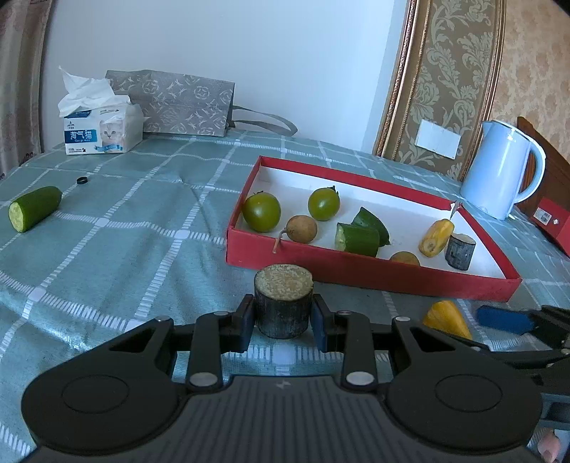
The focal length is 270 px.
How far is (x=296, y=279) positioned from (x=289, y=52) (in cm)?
76.2

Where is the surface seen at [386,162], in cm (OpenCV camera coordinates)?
(27.5, -20.0, 65.3)

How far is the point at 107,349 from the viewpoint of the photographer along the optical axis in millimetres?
64

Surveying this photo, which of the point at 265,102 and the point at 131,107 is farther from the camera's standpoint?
the point at 265,102

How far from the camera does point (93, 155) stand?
0.35 meters

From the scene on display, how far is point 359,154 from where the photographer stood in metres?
0.63

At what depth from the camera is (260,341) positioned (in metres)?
0.15

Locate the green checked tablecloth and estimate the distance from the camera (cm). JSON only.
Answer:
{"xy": [124, 249], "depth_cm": 19.2}

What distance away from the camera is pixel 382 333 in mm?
93

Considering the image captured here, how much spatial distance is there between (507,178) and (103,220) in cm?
77.2

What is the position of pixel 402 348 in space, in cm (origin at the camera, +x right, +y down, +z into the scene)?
(3.9, 3.7, 7.6)

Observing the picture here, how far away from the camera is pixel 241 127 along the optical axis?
0.65 metres

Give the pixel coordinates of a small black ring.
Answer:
[82, 180]

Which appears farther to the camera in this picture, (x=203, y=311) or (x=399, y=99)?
(x=399, y=99)

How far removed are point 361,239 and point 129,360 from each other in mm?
191

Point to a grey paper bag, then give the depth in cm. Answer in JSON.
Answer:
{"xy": [178, 103], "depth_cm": 45.4}

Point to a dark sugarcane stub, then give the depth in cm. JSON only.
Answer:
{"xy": [283, 297], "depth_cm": 13.2}

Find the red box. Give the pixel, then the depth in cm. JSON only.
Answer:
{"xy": [356, 272], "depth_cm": 19.8}

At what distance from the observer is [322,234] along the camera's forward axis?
0.867 ft

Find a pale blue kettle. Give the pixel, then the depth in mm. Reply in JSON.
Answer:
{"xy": [498, 169], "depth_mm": 470}

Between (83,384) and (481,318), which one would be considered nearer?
(83,384)

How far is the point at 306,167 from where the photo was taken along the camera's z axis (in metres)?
0.35

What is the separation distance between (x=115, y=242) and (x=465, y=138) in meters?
0.99
